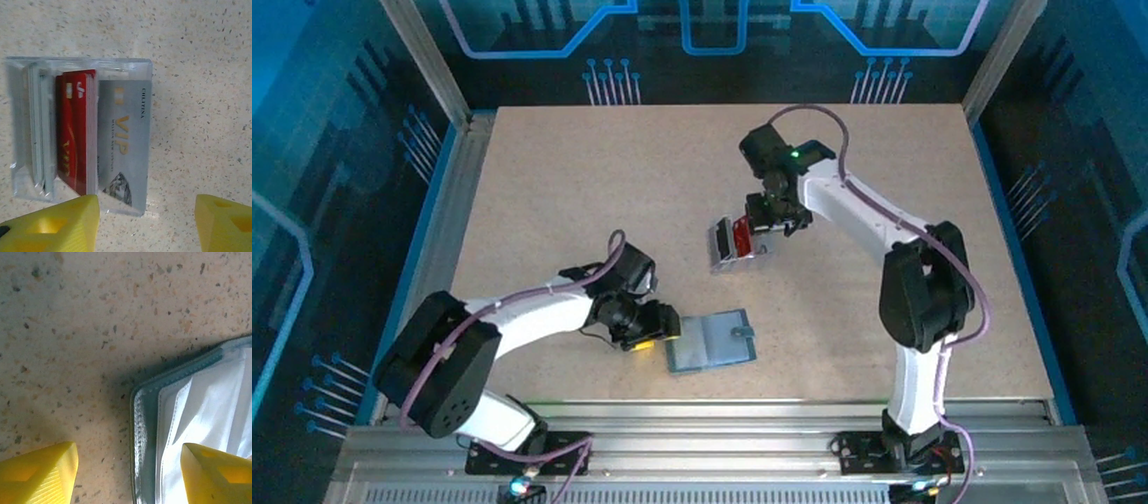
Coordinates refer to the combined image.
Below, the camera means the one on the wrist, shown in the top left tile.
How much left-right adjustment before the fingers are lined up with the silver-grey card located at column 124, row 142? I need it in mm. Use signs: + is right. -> -14
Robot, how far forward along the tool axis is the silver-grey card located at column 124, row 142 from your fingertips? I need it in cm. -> 5.1
